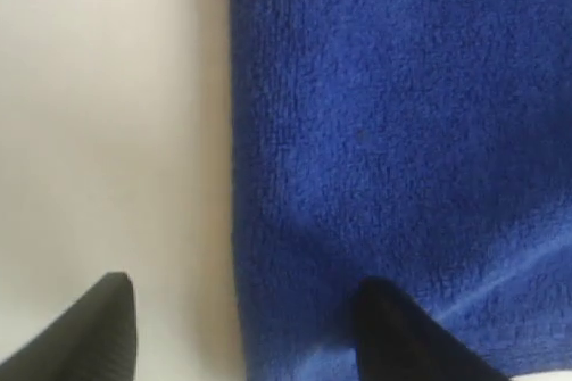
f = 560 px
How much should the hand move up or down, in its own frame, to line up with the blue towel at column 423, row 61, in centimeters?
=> Target offset 4.9 centimeters up.
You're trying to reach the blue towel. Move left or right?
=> Right.
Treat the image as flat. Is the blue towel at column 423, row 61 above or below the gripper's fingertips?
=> The blue towel at column 423, row 61 appears above the gripper's fingertips in the image.
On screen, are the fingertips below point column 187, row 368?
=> No.
